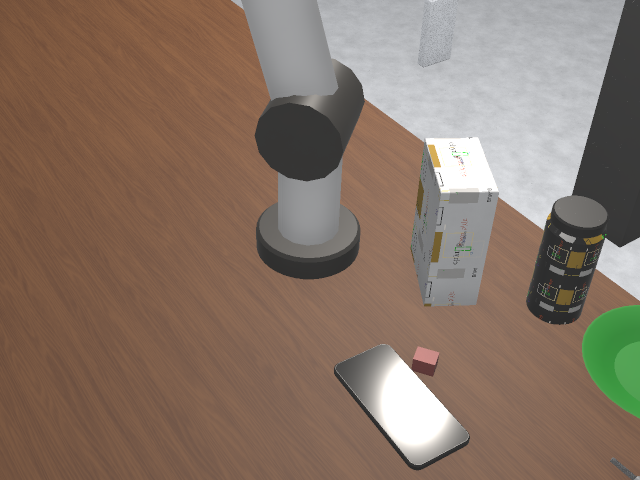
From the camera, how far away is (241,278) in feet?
3.427

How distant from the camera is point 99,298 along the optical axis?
1.010m

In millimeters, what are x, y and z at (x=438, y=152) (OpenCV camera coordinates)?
(134, -99, 965)

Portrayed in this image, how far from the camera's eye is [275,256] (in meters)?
1.035

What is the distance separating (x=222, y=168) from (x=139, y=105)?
21.8 cm

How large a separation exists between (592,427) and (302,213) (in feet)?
1.305

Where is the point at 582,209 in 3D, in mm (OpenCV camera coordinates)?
(284, -33, 928)

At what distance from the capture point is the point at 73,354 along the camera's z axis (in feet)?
3.091

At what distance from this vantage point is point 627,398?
35.69 inches

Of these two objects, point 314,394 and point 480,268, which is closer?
point 314,394

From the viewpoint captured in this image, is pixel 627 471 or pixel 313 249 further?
pixel 313 249

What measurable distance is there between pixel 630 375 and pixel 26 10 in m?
1.235

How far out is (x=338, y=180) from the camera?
1.006m

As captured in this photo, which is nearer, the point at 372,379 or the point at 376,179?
the point at 372,379

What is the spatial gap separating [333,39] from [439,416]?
8.265 ft

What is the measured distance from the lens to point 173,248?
108.3cm

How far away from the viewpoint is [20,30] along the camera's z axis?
1522 mm
